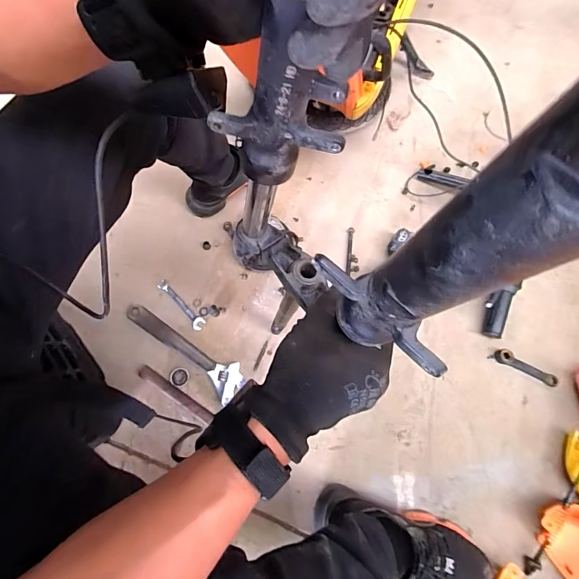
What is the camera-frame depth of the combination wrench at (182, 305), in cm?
72.7
